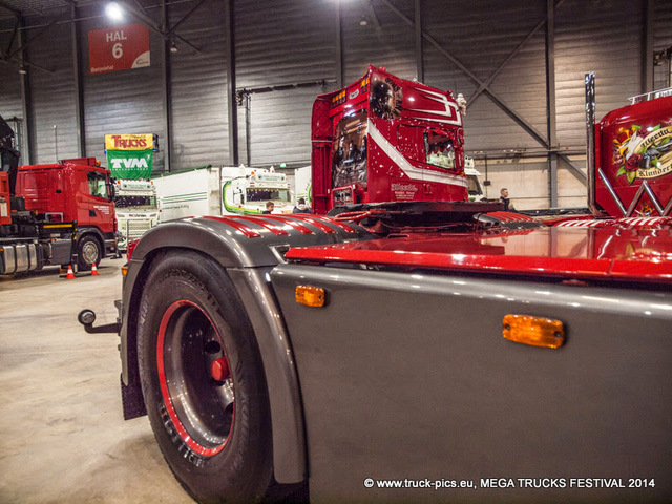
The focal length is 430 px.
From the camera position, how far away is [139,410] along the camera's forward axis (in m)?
2.12

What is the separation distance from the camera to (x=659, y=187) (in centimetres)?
315

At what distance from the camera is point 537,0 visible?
14.1m

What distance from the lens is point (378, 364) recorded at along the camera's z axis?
1072mm

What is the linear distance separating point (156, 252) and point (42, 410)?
1.61 metres

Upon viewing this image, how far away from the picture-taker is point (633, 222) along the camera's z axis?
2365 mm

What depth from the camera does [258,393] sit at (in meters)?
1.35

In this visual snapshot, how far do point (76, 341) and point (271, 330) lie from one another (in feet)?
12.2

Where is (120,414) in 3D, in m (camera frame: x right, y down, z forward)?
(-1.26, 0.95, 2.54)

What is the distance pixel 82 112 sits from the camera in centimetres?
1825

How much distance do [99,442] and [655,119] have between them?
4.15m

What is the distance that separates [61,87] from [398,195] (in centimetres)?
1924

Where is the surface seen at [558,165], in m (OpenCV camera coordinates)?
(7.24, -2.82, 14.16)

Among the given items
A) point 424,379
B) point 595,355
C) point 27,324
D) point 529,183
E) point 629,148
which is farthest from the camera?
point 529,183

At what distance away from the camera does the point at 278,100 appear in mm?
16281

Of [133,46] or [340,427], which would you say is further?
[133,46]

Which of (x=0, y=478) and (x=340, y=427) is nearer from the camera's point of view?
(x=340, y=427)

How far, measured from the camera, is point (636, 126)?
3303 millimetres

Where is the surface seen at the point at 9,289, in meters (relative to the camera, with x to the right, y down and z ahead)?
(-5.79, 0.66, 7.71)

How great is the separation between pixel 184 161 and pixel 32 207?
7.23m

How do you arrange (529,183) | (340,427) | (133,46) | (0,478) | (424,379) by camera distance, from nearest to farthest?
(424,379)
(340,427)
(0,478)
(529,183)
(133,46)

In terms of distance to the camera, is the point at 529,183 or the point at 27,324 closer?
the point at 27,324

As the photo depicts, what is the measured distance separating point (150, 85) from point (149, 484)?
18.7 metres
